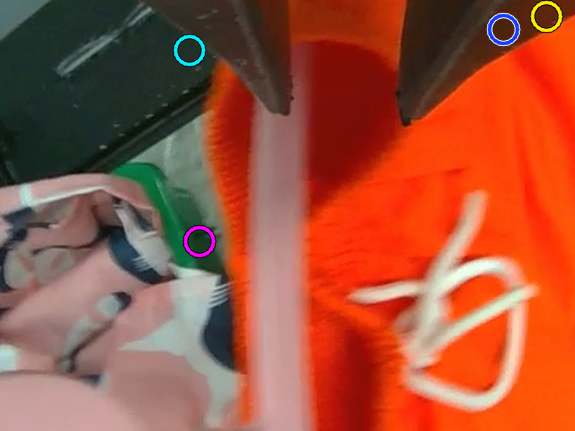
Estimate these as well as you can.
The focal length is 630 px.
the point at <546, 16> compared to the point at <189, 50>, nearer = point at <546, 16>
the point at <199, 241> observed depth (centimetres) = 39
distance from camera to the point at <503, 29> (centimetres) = 9
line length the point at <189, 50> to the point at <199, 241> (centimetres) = 13
